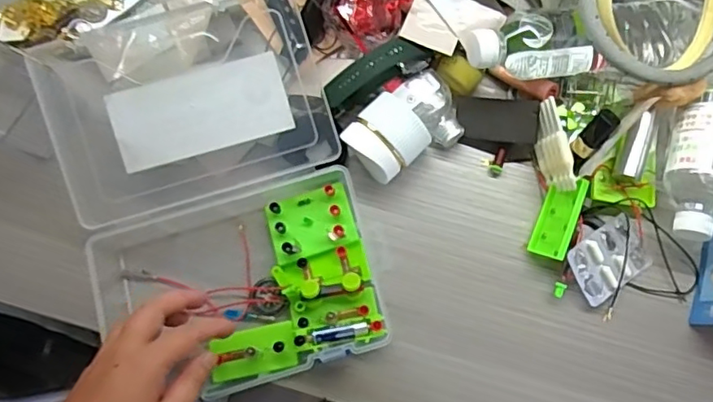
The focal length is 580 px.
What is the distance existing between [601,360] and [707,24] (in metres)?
0.321

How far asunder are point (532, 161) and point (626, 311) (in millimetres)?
160

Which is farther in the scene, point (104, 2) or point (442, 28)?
point (104, 2)

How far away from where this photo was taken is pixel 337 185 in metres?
0.542

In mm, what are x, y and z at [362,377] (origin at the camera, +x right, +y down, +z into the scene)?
(7, 150, 512)

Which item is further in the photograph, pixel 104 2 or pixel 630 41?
pixel 104 2

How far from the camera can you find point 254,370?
519 mm

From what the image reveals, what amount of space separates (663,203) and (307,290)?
0.325 metres

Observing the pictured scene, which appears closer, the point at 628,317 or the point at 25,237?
the point at 628,317

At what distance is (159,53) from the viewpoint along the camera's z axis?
594 millimetres

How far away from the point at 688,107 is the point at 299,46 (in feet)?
1.147

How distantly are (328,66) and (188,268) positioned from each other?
9.10 inches

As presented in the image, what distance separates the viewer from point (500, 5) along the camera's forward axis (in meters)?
0.507

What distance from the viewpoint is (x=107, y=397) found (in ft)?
1.378

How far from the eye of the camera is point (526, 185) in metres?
0.540

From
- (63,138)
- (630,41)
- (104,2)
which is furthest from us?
(104,2)

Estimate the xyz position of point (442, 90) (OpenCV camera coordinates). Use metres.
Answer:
(0.081, -0.103, 0.536)

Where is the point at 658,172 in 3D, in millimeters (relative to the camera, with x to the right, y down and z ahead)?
(278, -26, 506)

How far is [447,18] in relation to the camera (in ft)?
1.682

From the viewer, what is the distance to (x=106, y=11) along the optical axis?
0.608m

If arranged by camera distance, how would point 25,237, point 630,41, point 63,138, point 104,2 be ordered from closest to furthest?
point 630,41 < point 63,138 < point 104,2 < point 25,237

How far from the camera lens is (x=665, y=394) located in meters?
0.488
